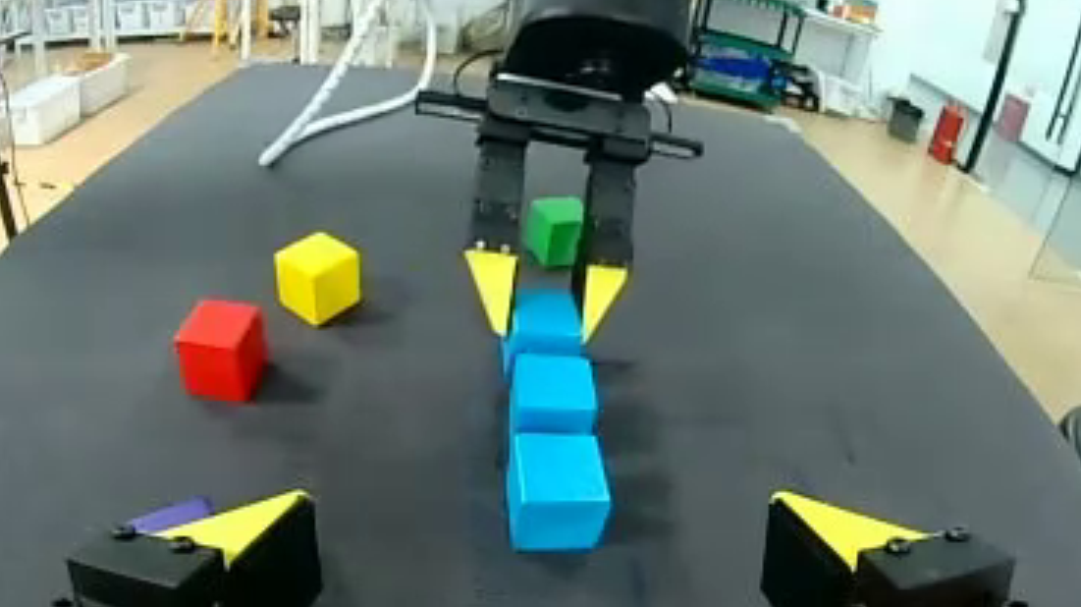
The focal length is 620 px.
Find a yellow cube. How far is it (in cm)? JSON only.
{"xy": [319, 269], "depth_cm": 27.4}
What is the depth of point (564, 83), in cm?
26.0
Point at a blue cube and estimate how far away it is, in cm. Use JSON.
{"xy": [555, 475], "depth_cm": 19.8}
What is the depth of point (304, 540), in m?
0.096
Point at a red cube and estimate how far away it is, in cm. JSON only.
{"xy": [222, 337], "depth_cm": 22.3}
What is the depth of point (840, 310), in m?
0.375
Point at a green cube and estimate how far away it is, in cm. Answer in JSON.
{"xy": [555, 219], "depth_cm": 35.5}
